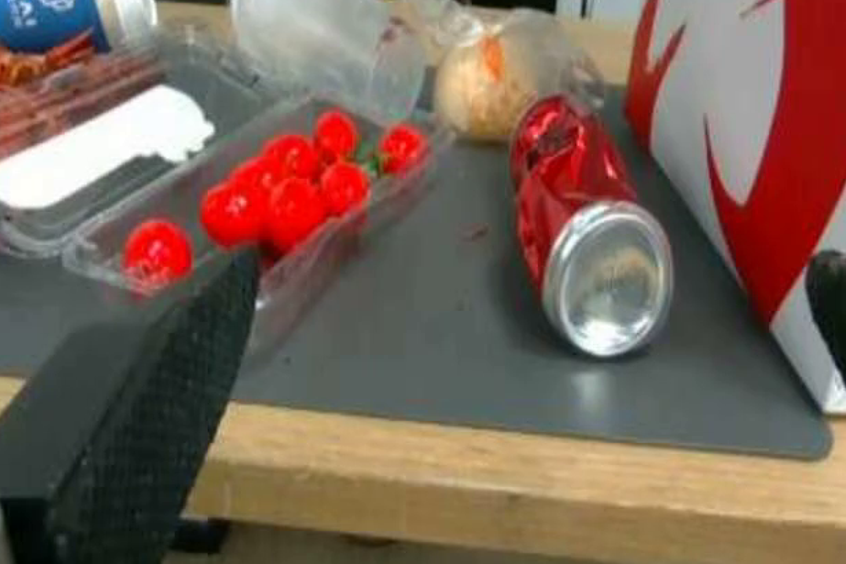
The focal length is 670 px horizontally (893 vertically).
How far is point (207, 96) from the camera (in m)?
0.423
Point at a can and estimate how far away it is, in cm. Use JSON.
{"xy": [597, 256], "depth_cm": 27.0}
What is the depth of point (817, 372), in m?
0.271
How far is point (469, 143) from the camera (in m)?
0.467
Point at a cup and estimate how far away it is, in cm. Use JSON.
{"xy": [318, 32], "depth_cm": 47.9}
